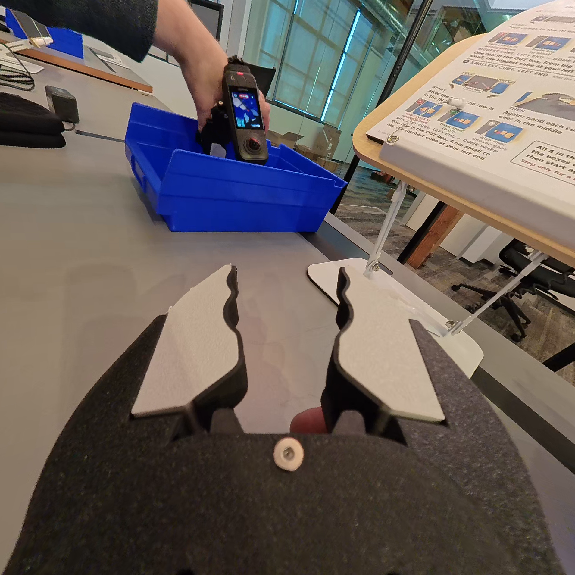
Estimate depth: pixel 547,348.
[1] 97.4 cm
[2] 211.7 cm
2
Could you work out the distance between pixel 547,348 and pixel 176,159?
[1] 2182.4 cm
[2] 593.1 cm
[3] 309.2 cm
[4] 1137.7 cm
3
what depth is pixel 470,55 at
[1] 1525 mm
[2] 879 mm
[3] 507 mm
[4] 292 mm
4
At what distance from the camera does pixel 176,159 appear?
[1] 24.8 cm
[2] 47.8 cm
1
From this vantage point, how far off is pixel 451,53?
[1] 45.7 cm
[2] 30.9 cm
2
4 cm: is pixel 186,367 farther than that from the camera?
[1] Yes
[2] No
1
